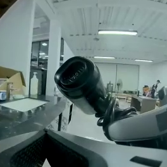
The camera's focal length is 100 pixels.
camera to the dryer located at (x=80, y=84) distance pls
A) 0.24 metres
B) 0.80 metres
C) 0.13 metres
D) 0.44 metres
C
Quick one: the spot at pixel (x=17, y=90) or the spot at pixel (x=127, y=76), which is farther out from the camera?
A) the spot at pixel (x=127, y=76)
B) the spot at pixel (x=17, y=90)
A
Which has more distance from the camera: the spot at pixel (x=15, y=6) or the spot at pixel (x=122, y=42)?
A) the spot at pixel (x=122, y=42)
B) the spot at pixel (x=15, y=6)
A
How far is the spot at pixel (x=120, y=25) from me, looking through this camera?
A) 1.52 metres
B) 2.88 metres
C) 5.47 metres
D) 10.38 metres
B
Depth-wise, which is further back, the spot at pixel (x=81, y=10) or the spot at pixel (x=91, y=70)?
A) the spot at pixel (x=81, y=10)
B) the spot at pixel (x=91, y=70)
A
